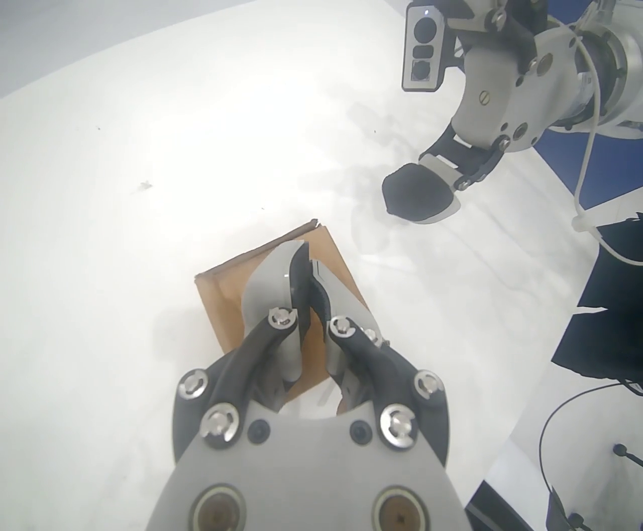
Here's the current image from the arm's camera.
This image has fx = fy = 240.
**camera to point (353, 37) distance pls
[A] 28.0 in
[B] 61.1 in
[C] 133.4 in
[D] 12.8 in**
D

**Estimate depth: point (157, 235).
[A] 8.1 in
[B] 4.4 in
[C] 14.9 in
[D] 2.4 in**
A

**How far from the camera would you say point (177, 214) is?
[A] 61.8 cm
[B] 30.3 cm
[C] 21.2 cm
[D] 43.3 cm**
C

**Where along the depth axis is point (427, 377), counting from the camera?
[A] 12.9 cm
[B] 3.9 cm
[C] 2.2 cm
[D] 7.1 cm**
D

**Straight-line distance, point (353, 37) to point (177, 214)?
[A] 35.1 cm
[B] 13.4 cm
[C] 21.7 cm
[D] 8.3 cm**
A

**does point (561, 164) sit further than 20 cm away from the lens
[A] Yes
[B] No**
A

